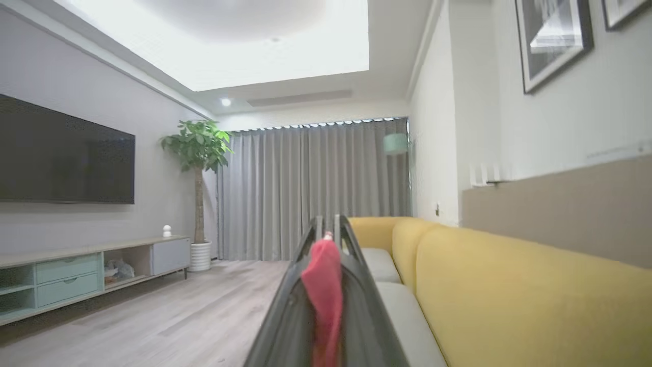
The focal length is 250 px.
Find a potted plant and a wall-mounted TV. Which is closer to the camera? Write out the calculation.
Potted plant: at (197, 144), depth ≈ 301.0 cm
Wall-mounted TV: at (66, 156), depth ≈ 188.2 cm
Comparison: 188.2 < 301.0
Answer: wall-mounted TV
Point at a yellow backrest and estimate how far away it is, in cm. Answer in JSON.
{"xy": [531, 304], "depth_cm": 40.8}
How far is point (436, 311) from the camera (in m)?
0.922
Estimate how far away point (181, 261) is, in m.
2.710
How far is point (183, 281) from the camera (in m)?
2.747
